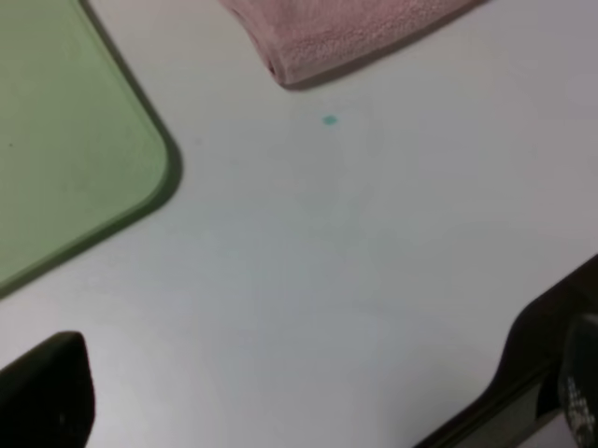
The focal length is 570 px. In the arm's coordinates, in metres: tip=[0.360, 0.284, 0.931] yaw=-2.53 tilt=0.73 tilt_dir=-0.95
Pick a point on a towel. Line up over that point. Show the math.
Towel: pixel (304, 37)
Where the gripper would land: (312, 398)
Offset right in the picture ~ -0.002 m
Offset up in the picture ~ 0.213 m
Picture right, in the arm's axes = (cos(yaw), sin(yaw)) = (cos(-2.53), sin(-2.53)) = (-0.819, -0.574)
Picture up, in the arm's axes = (-sin(yaw), cos(yaw)) = (0.574, -0.819)
Move = offset right * picture right + offset up * picture up = -0.002 * (-0.819, -0.574) + 0.213 * (0.574, -0.819) = (0.124, -0.173) m
New position = tip + move = (0.360, 0.284) + (0.124, -0.173) = (0.484, 0.111) m
Distance to move = sqrt(0.124**2 + (-0.173)**2) = 0.213 m
Already lined up (within 0.02 m)? 0.213 >= 0.02, so no
